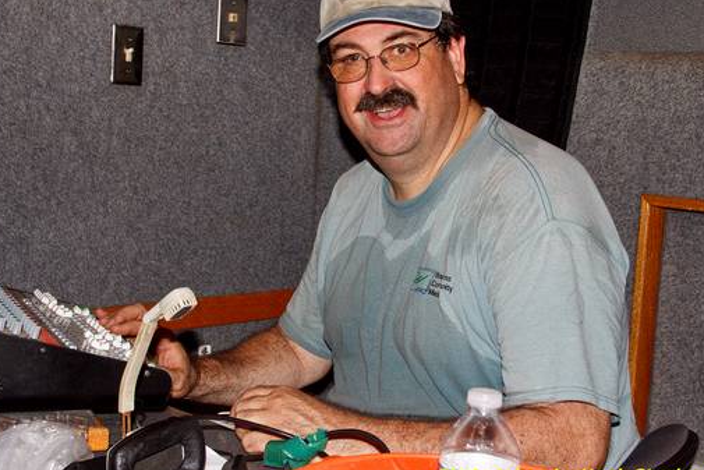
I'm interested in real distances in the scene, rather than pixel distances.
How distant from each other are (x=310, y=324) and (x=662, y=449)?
82 cm

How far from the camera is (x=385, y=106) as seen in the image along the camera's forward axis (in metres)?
1.49

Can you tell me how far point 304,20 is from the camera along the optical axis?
7.12 ft

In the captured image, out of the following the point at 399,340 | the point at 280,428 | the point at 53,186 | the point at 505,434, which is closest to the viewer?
the point at 505,434

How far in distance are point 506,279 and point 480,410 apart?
1.52ft

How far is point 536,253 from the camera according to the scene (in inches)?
48.3

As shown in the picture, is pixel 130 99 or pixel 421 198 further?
pixel 130 99

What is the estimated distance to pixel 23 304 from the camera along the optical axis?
47.5 inches

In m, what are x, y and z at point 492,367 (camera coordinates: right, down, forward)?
(0.19, 0.18, 1.34)

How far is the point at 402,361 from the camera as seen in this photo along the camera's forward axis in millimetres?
1435

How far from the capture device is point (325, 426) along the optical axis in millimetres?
1172

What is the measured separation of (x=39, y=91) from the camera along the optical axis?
1.71 m

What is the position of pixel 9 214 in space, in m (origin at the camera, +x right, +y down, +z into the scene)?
(-0.61, -0.04, 1.70)

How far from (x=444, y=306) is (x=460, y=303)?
0.03 m

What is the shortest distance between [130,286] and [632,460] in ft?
3.85

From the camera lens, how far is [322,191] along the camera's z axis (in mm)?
2293

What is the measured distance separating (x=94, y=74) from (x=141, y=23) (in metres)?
0.15

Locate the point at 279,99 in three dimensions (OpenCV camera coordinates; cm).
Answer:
(-16, -30, 215)

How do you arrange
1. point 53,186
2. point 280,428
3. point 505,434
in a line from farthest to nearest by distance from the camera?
point 53,186, point 280,428, point 505,434

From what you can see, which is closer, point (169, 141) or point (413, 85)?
point (413, 85)

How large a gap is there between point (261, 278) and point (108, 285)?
412mm

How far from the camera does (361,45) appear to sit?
150cm

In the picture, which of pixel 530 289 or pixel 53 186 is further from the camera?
pixel 53 186
